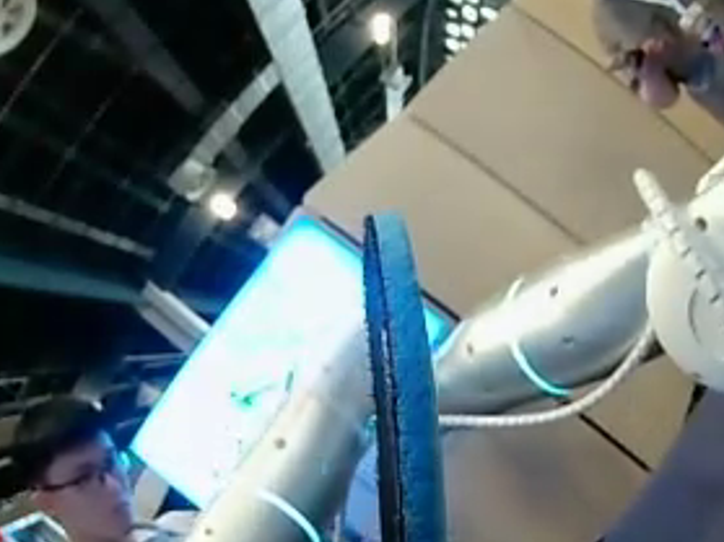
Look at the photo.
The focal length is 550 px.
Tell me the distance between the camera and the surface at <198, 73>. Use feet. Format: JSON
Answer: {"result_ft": 17.9}
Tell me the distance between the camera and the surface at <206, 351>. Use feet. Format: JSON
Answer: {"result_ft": 6.0}
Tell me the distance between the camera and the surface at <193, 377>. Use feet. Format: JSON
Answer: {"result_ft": 5.9}
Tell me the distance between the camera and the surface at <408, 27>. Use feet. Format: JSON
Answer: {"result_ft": 21.3}
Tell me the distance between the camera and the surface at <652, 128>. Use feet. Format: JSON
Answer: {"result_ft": 7.4}
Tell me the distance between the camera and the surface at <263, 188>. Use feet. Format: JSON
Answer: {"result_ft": 23.0}
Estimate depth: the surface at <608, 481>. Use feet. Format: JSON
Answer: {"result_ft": 6.1}
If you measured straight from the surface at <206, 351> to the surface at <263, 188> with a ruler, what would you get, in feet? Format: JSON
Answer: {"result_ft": 17.7}
